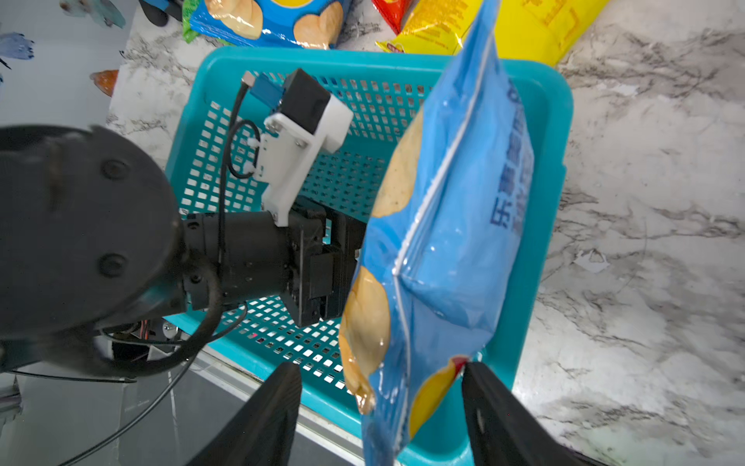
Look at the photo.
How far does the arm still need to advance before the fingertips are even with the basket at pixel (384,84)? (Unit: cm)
~19.0 cm
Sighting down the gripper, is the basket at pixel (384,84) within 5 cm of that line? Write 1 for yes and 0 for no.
0
